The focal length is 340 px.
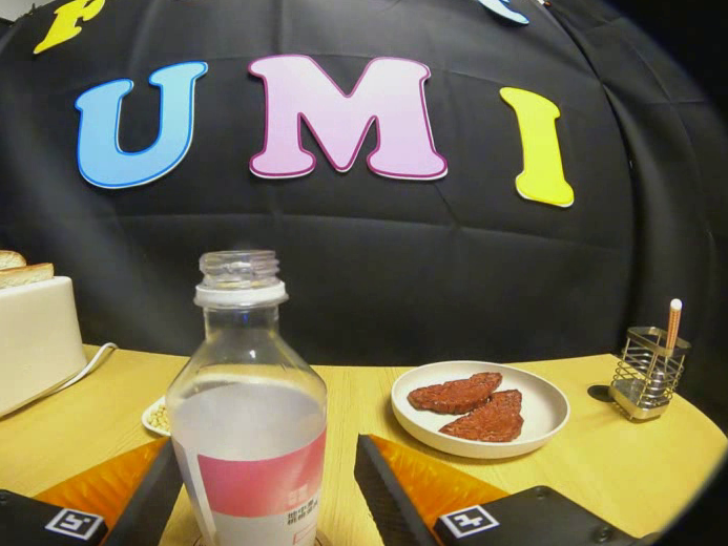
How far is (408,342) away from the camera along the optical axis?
2.043ft

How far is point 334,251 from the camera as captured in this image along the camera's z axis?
59.2cm

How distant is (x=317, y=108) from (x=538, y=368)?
0.62m

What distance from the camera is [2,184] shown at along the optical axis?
493mm

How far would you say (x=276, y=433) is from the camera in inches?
3.72

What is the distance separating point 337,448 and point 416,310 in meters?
0.41

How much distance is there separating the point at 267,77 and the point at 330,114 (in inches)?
6.18

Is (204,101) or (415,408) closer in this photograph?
(415,408)

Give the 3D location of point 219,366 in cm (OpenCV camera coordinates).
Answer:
(-4.5, 3.4, 9.7)

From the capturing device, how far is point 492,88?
0.59 metres

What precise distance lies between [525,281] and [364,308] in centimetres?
33.0

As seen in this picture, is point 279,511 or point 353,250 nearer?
point 279,511

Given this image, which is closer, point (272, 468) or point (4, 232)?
point (272, 468)

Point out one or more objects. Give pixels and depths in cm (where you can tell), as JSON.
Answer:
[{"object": "wire holder", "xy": [647, 377]}, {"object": "white plate", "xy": [545, 414], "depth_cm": 30.1}, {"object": "wooden table", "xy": [15, 445], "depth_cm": 15.5}, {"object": "clear plastic bottle", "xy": [251, 435]}, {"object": "small pale dish", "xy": [156, 419], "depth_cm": 23.8}, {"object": "cream toaster", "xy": [4, 355], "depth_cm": 20.6}]

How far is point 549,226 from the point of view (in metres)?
0.63

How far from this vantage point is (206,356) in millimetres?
100

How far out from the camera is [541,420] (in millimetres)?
293

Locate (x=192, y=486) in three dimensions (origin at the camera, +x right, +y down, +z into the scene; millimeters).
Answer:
(-59, 93, 94)
